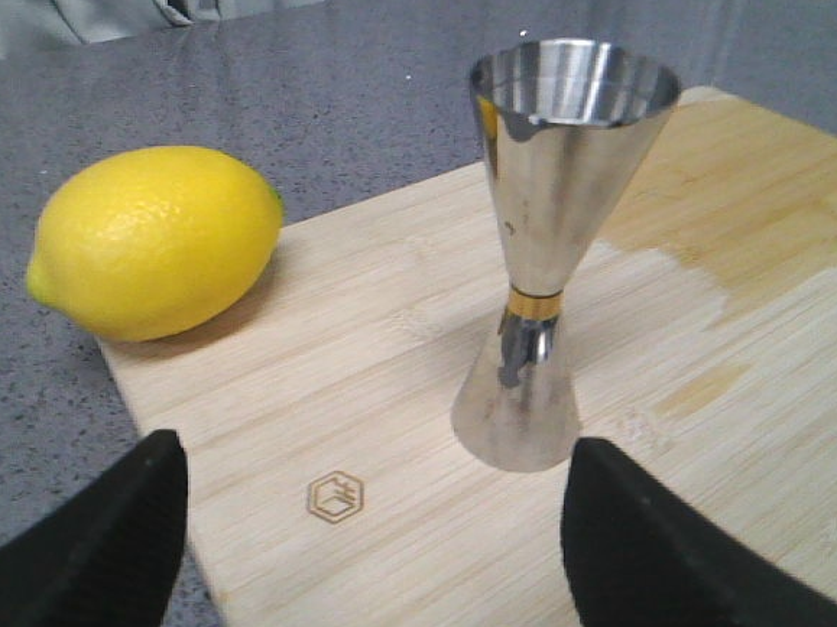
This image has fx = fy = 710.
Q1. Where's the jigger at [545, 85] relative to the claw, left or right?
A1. Right, I think.

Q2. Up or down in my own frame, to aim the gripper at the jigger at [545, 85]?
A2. The gripper should go up.

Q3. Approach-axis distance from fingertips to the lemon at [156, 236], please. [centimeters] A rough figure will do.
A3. About 12 centimeters, forward only.

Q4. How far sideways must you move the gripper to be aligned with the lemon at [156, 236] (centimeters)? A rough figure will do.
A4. About 7 centimeters left, I think.

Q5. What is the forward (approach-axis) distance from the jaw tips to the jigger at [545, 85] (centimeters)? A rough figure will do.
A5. Roughly 8 centimeters ahead of the tips.

